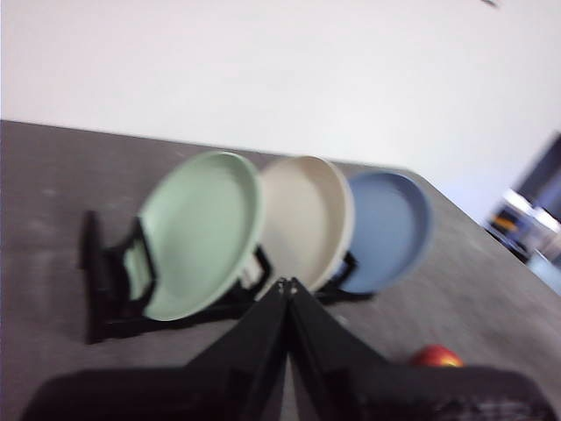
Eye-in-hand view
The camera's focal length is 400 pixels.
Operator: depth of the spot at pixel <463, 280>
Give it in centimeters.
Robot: Roughly 77.0 cm
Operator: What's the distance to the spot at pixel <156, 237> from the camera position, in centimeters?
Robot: Roughly 48.3 cm
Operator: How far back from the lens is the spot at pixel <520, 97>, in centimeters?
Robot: Roughly 117.5 cm
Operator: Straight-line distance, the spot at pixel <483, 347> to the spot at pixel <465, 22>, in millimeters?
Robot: Roughly 702 mm
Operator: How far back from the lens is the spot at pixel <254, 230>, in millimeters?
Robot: Roughly 396 mm
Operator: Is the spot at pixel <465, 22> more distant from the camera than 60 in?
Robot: No
